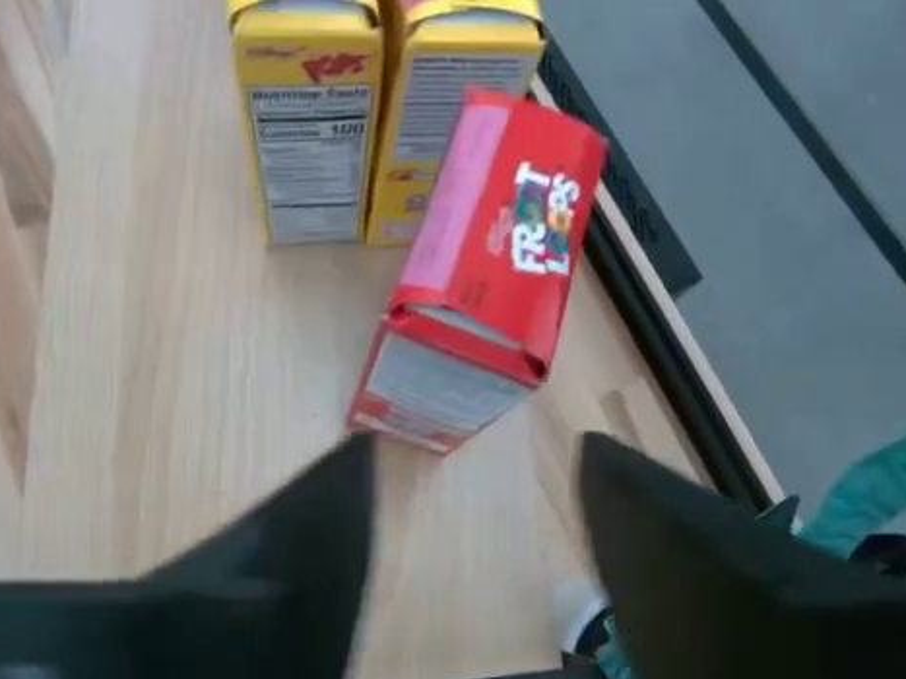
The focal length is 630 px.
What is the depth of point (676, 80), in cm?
170.6
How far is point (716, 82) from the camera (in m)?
1.730
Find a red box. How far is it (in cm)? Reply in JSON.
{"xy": [476, 272], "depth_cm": 14.1}
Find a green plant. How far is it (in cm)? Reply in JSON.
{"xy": [879, 484], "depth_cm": 21.4}
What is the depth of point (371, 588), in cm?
23.2
